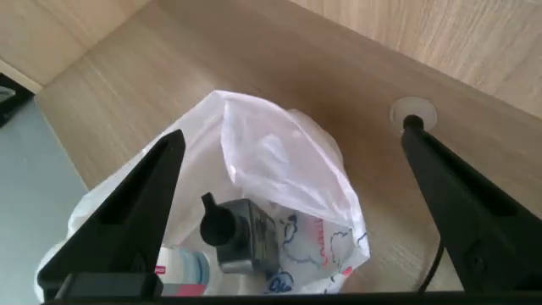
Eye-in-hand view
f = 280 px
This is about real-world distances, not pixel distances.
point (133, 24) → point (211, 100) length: 0.412 metres
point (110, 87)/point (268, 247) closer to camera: point (268, 247)
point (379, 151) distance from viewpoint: 0.358 metres
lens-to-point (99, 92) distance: 0.512 metres
